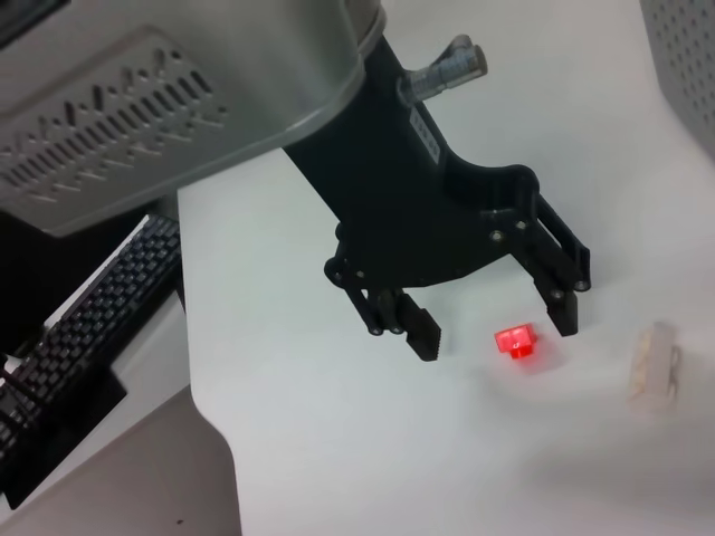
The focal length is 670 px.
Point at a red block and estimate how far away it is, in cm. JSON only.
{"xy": [516, 343], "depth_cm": 30.9}
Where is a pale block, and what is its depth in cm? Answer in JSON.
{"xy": [656, 360], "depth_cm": 27.6}
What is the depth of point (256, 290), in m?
0.434
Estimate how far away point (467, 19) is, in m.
0.492
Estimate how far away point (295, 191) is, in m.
0.475
